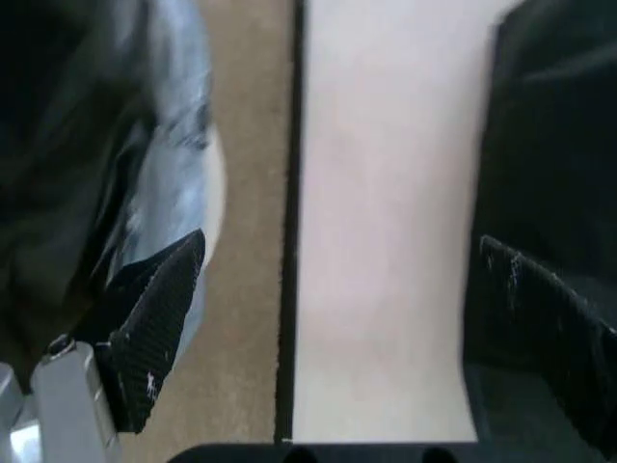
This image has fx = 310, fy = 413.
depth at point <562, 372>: 0.083 m
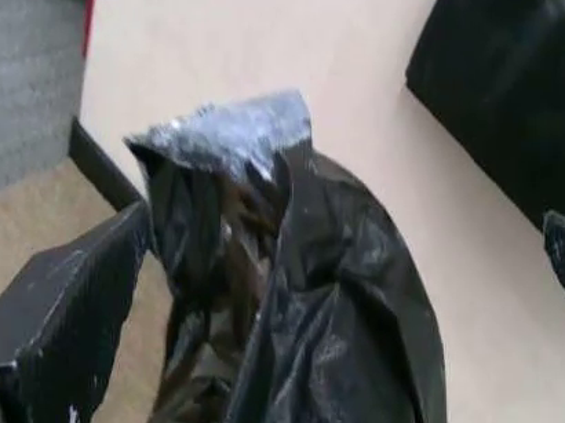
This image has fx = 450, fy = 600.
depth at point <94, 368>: 0.090 m
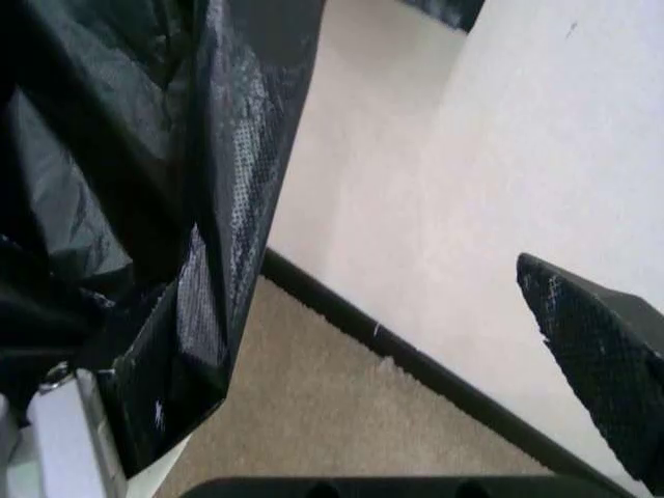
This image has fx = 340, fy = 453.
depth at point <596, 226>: 0.367 m
